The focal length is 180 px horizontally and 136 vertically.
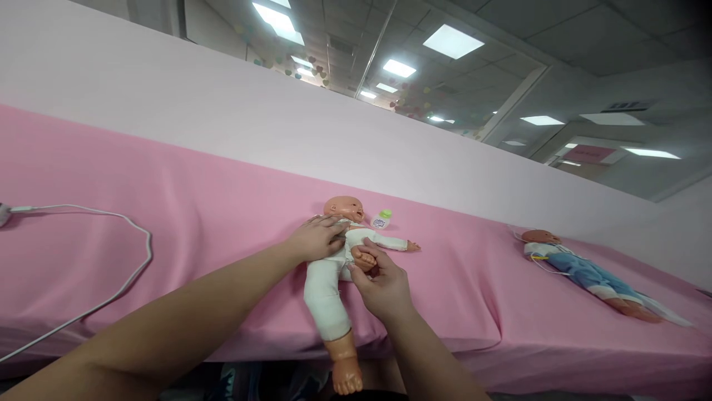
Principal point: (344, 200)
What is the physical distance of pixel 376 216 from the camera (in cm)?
59.8

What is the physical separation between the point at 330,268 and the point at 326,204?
26.0 centimetres

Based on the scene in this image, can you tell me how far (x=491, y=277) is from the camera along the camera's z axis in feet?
1.755

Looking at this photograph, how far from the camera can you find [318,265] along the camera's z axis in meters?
0.331

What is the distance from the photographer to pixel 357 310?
0.320m

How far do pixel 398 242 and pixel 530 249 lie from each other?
33.32 inches

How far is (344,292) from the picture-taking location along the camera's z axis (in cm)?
34.8

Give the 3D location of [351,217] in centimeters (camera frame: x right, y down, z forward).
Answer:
(2.0, 6.3, 49.0)

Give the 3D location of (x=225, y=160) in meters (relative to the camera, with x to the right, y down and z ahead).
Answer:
(-0.531, -0.235, 0.793)

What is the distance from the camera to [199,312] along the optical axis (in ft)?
0.741

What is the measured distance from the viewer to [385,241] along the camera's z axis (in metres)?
0.505

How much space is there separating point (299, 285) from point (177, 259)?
23.3 centimetres

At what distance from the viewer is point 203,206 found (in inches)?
18.54

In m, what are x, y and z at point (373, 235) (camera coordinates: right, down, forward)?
(0.061, 0.099, 0.373)

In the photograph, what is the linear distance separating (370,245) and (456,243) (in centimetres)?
51.2

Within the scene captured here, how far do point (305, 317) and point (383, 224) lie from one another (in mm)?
397

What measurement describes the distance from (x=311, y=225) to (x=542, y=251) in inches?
46.11

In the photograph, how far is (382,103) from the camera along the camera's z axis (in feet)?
17.308
